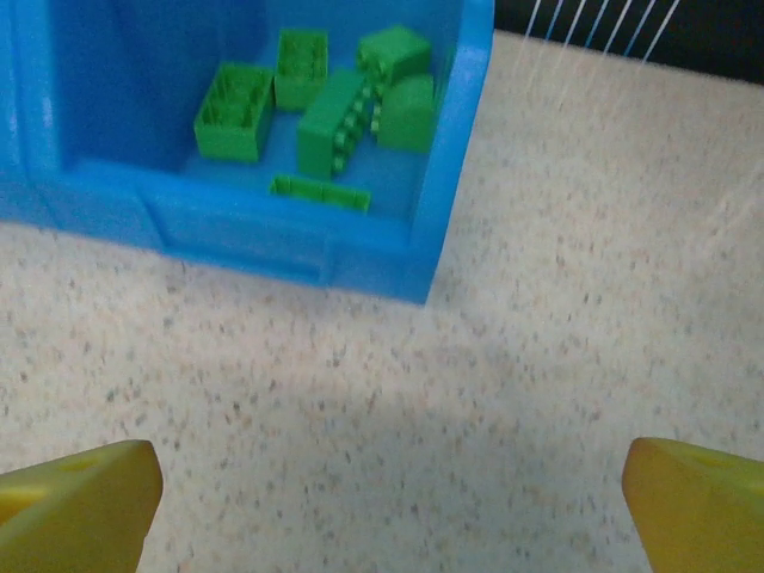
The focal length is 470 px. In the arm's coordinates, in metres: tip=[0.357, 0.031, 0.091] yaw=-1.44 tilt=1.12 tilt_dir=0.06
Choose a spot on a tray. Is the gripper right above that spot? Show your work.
Tray: at (299, 239)
Where the gripper would land: (357, 539)
Offset right in the picture: about -0.028 m
Offset up in the picture: about 0.087 m
Picture right, in the arm's axes = (cos(yaw), sin(yaw)) = (cos(-1.44), sin(-1.44)) = (0.130, -0.991)
Picture up, in the arm's axes = (-sin(yaw), cos(yaw)) = (0.991, 0.130)
Move = offset right * picture right + offset up * picture up = -0.028 * (0.130, -0.991) + 0.087 * (0.991, 0.130) = (0.083, 0.039) m
Goal = tip + move = (0.357, 0.031) + (0.083, 0.039) = (0.440, 0.070) m
Length of the move = sqrt(0.083^2 + 0.039^2) = 0.092 m
Lined up (within 0.02 m)? 0.092 >= 0.02, so no
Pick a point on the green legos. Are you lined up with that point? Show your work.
Green legos: at (328, 108)
Where the gripper would land: (357, 539)
Offset right in the picture: about -0.024 m
Offset up in the picture: about 0.200 m
Picture right, in the arm's axes = (cos(yaw), sin(yaw)) = (cos(-1.44), sin(-1.44)) = (0.130, -0.991)
Picture up, in the arm's axes = (-sin(yaw), cos(yaw)) = (0.991, 0.130)
Move = offset right * picture right + offset up * picture up = -0.024 * (0.130, -0.991) + 0.200 * (0.991, 0.130) = (0.195, 0.050) m
Goal = tip + move = (0.357, 0.031) + (0.195, 0.050) = (0.552, 0.081) m
Length of the move = sqrt(0.195^2 + 0.050^2) = 0.201 m
Lined up (within 0.02 m)? 0.201 >= 0.02, so no
